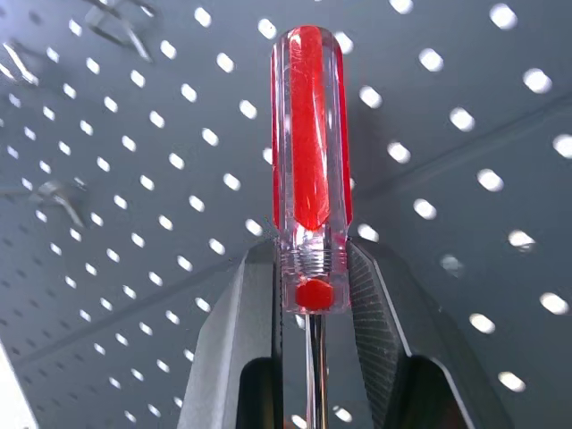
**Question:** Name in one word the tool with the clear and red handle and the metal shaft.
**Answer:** Screwdriver

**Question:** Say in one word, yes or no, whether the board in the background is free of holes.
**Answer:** No

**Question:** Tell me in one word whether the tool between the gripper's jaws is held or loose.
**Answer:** Held

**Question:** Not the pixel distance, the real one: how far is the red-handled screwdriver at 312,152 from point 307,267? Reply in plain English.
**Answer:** It comes to 3.1 centimeters.

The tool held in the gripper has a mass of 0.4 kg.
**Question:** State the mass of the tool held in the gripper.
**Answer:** The tool held in the gripper has a mass of 0.4 kg.

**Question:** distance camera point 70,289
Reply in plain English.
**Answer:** Approximately 21.3 centimeters.

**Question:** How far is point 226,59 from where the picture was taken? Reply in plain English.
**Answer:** I'd estimate 15.2 centimeters.

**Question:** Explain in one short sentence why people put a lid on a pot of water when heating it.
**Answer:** A lid traps heat so the water boils faster.

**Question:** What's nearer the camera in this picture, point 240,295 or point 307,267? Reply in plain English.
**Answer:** Point 240,295 is in front.

